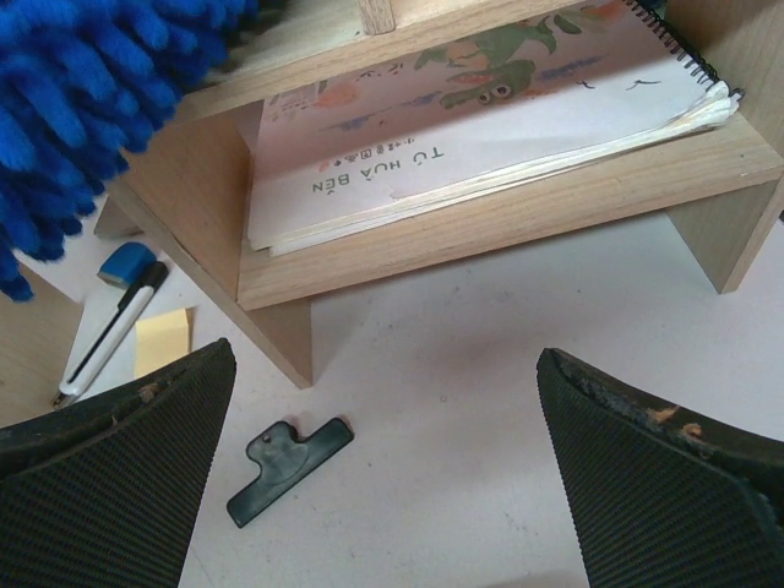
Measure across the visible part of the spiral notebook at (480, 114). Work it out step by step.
Real size ≈ 28.1 cm
Edges: (253, 183), (692, 51)
Size in the image = √((692 - 253)² + (183 - 51)²) = 458 px
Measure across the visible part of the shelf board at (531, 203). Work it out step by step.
Real size ≈ 30.6 cm
Edges: (241, 276), (768, 144)
Size in the image = √((768 - 241)² + (276 - 144)²) = 543 px
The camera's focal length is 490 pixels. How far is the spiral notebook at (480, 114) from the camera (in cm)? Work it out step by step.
Distance = focal length × real size / size in the image = 490 × 28.1 / 458 = 30.1 cm
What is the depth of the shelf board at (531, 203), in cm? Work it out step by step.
Distance = focal length × real size / size in the image = 490 × 30.6 / 543 = 27.6 cm
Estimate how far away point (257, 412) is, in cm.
38.8
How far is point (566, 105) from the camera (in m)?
0.29
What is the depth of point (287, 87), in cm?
18.5
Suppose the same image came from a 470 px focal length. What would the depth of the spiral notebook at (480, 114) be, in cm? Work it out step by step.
Distance = focal length × real size / size in the image = 470 × 28.1 / 458 = 28.8 cm
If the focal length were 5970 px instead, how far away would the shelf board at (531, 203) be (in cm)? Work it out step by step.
Distance = focal length × real size / size in the image = 5970 × 30.6 / 543 = 336.4 cm
